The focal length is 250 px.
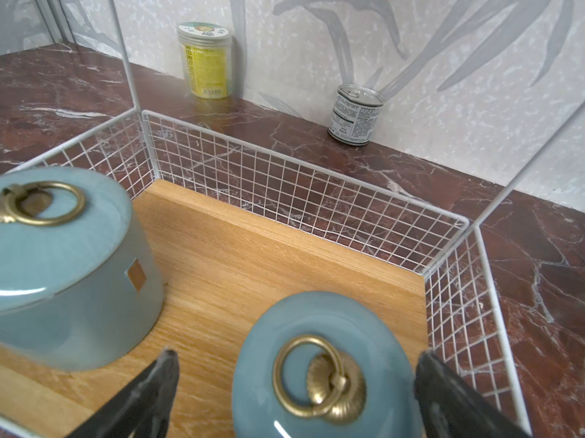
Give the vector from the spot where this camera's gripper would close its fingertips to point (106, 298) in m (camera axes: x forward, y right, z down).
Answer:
(0.030, -0.095, -0.014)

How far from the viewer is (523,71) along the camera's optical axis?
13.27 inches

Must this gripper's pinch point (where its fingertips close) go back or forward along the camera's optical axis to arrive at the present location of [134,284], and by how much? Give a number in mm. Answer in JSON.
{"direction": "forward", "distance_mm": 45}

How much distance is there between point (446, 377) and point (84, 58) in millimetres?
658

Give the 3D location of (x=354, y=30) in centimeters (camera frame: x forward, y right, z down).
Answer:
(37.0, 9.3, -26.4)

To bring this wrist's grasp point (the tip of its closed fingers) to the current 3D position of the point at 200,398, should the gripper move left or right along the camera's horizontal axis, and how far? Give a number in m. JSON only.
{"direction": "left", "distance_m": 0.059}

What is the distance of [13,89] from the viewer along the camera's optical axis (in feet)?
1.181

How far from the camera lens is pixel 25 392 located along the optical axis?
0.472ft

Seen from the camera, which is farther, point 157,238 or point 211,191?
point 211,191

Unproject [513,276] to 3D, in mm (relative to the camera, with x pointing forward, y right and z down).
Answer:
(272, 248, 60)

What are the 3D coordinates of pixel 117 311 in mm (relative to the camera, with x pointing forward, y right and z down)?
(135, -96, 47)

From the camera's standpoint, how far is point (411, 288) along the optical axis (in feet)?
0.749

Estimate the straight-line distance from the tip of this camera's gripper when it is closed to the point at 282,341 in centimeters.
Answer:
0.9

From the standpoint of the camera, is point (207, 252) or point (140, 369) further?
point (207, 252)

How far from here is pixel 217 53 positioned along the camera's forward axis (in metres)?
0.391

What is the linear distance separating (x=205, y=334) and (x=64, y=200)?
0.369 ft

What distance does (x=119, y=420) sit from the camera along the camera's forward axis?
6.4 centimetres

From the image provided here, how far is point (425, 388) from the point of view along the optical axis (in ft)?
0.286

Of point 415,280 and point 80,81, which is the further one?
point 80,81

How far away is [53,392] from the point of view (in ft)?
0.477

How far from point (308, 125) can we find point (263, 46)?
14.7 cm

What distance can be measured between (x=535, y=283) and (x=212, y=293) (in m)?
0.342

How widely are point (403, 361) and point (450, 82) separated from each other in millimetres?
414

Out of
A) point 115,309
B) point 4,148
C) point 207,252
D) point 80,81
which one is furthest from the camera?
point 80,81

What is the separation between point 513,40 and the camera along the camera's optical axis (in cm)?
32.3

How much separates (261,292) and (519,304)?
10.34 inches

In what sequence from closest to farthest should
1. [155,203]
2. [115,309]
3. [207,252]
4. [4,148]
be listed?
[115,309] → [207,252] → [155,203] → [4,148]
